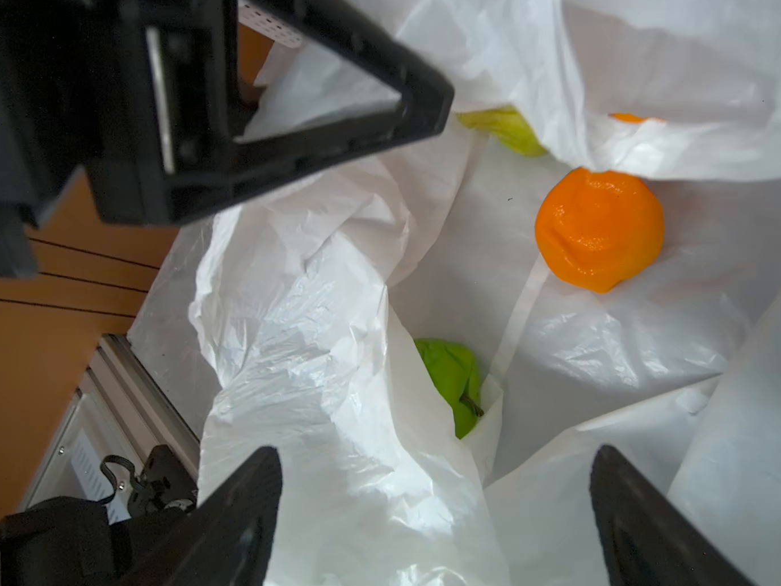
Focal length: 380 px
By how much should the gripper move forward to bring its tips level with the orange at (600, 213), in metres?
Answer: ~0.147 m
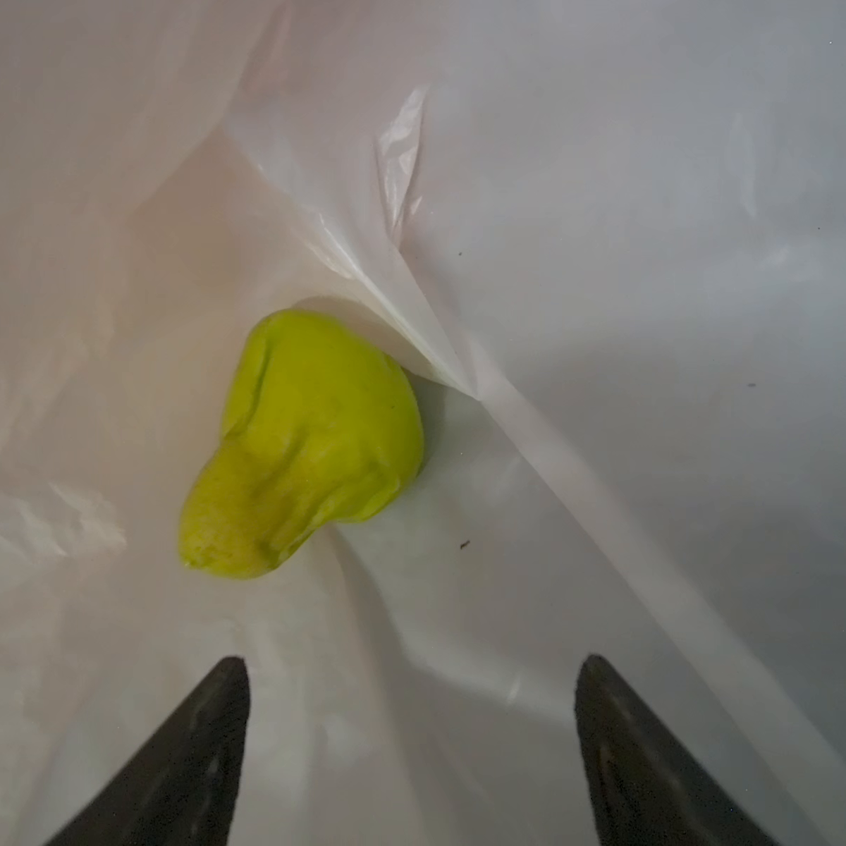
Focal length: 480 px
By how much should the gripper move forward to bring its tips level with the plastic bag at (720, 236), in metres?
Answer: ~0.074 m
